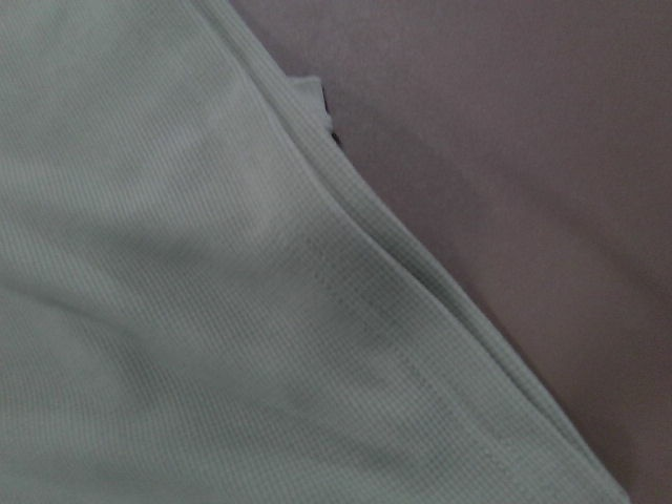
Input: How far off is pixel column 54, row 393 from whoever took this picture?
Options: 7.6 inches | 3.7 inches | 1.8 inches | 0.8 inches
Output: 7.6 inches
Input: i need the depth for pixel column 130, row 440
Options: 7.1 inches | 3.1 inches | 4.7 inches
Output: 7.1 inches
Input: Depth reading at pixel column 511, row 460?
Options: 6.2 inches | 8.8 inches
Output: 6.2 inches
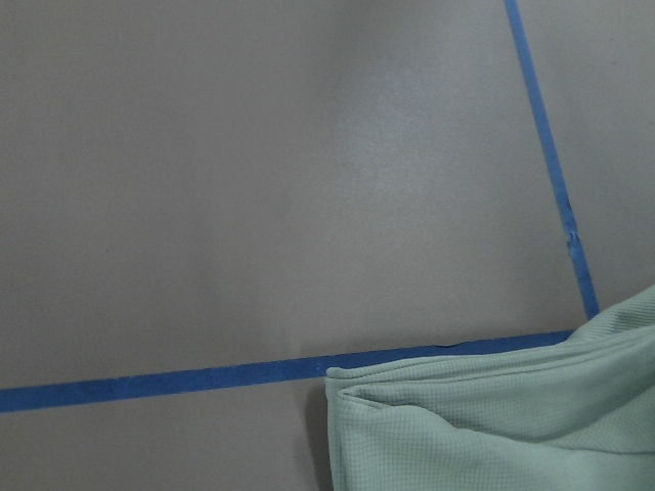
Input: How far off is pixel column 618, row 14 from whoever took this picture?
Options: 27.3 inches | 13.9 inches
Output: 13.9 inches
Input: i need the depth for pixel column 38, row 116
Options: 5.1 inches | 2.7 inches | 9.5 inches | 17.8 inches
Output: 9.5 inches
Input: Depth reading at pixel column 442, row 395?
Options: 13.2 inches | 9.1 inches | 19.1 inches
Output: 9.1 inches
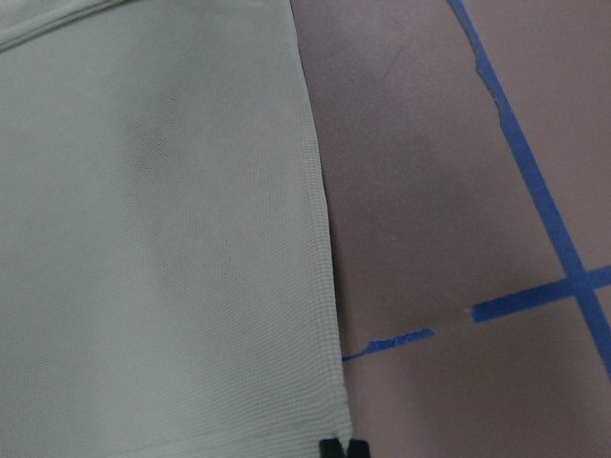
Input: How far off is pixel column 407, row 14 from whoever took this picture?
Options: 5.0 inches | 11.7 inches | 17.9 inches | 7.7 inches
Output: 11.7 inches
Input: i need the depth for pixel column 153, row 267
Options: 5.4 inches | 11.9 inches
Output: 11.9 inches
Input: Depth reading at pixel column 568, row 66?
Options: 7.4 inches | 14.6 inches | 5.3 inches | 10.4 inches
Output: 10.4 inches
